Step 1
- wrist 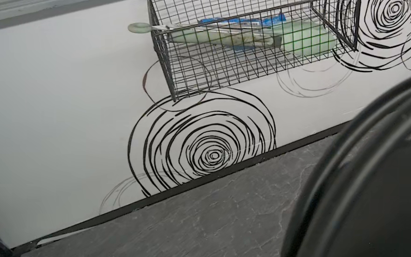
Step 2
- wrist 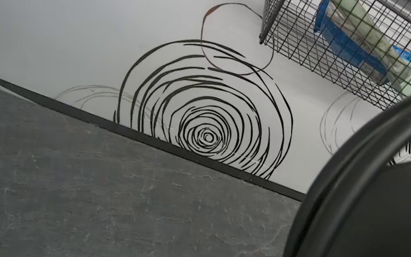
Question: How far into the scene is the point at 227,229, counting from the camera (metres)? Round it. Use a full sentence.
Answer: The z-distance from the camera to the point at 227,229 is 0.51 m.

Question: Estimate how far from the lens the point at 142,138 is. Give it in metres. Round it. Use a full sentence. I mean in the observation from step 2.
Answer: In camera coordinates, the point at 142,138 has a depth of 0.61 m.

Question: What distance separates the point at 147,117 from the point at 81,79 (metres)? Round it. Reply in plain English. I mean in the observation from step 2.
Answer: Straight-line distance, the point at 147,117 to the point at 81,79: 0.12 m.

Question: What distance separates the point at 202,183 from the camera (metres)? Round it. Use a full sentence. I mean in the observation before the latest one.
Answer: Relative to the camera, the point at 202,183 sits at a depth of 0.75 m.

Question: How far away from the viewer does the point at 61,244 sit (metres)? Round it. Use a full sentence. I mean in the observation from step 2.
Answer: The estimated depth of the point at 61,244 from the camera is 0.44 m.

